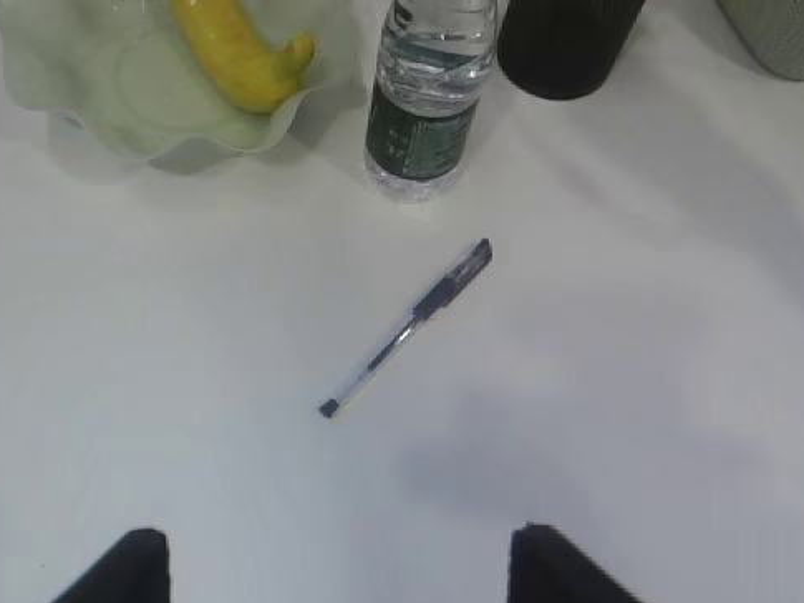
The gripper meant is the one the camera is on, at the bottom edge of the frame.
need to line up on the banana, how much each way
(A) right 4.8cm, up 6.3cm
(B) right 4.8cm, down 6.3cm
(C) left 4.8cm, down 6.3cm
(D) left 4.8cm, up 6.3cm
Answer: D
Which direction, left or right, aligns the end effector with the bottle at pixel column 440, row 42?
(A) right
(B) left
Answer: A
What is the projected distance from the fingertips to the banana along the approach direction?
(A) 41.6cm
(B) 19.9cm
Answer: A
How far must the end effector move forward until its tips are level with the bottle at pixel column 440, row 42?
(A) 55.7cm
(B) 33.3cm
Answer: B
